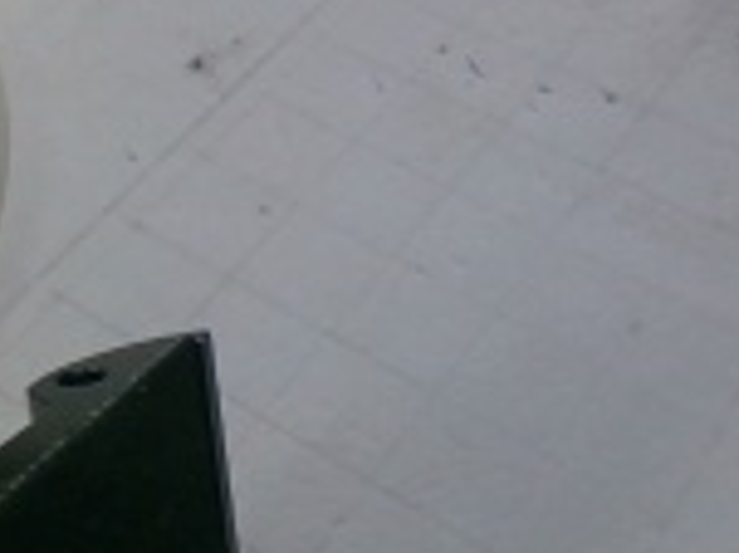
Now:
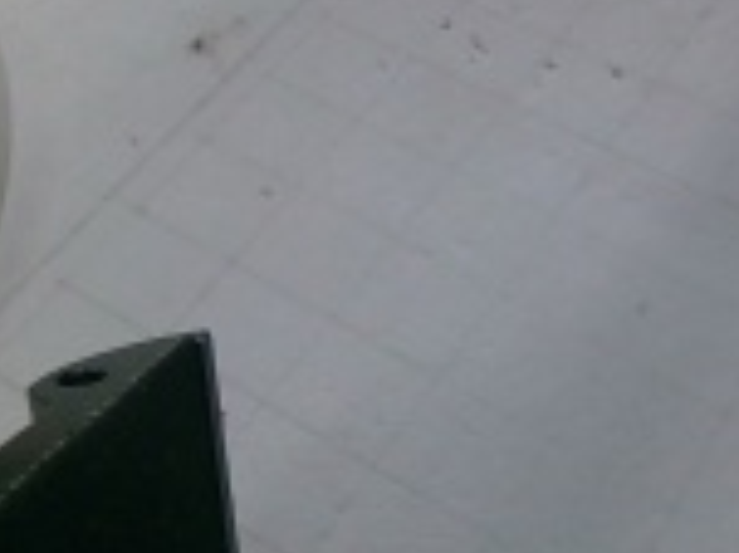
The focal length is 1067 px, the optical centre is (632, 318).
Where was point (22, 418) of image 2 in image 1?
[20, 421]
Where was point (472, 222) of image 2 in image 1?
[468, 241]
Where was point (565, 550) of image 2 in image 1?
out of view
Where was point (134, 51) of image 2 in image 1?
[133, 69]
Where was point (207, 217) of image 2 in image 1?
[205, 233]
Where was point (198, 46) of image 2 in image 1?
[197, 65]
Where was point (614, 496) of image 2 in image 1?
[608, 511]
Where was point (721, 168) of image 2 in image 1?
[713, 192]
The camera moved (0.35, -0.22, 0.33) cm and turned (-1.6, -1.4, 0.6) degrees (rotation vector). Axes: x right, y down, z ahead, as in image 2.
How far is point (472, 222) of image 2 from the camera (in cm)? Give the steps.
In image 1: (468, 241)
Lens distortion: small
Corrected for the turn = (468, 241) rotated by (1.6, 1.4, -0.6) degrees = (493, 213)
Parallax in x = 493 - 472 = 21 px
Pixels from centre = 493 - 632 = -139 px
Depth = (focal length · move right - pixels from centre · move ahead) / parallax = (1067 · 0.35 - (-139) · 0.33) / 21 = (373.45 - (-45.87)) / 21 = 419.32 / 21 = 20.0 cm
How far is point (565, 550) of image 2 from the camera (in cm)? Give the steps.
In image 1: out of view, so can't triangulate
Depth by eye ≈ 17.2 cm
